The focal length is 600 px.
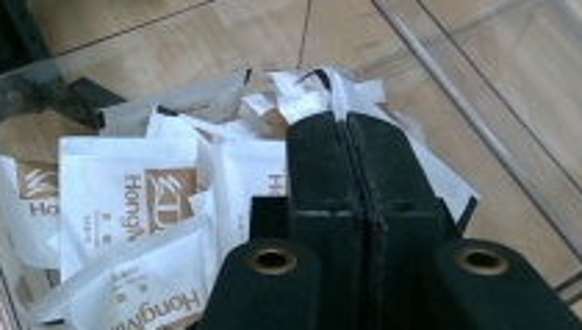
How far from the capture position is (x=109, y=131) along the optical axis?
0.243m

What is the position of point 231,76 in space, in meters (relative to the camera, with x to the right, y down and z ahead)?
(-0.026, -0.039, 0.260)

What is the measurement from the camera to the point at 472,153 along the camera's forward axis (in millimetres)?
202

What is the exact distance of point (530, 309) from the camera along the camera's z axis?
0.206 ft

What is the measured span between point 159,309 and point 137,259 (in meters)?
0.018

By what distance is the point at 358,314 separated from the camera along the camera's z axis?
8.4 centimetres

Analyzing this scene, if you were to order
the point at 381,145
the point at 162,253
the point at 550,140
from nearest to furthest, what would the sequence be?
the point at 381,145, the point at 162,253, the point at 550,140

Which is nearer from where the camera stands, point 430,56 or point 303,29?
point 430,56

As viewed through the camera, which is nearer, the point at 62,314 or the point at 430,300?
the point at 430,300

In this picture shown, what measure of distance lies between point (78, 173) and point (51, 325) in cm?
5.6

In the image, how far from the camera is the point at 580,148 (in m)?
0.323

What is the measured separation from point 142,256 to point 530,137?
130 mm

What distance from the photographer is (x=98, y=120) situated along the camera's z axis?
25.2 cm

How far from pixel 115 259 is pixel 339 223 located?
132 millimetres

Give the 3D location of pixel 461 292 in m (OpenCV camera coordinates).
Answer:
(0.018, 0.014, 0.066)

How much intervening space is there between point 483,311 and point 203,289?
0.146 metres

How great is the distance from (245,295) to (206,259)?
0.136 metres

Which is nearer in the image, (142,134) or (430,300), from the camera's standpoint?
(430,300)

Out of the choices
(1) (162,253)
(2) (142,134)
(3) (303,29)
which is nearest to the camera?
(1) (162,253)

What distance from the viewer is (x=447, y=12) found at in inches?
14.14

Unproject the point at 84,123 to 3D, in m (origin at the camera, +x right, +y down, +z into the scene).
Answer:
(-0.090, -0.018, 0.261)

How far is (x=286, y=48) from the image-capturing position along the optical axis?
290mm

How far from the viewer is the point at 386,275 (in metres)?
0.079
